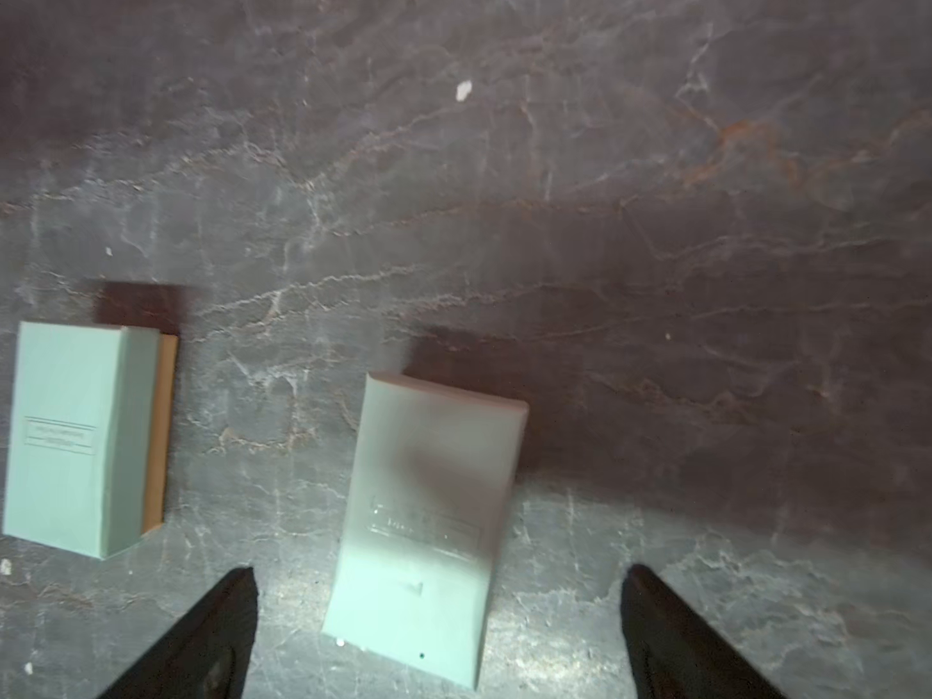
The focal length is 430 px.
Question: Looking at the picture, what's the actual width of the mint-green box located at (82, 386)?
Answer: roughly 5.2 cm

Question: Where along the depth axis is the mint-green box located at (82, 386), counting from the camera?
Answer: It's 16.0 cm away.

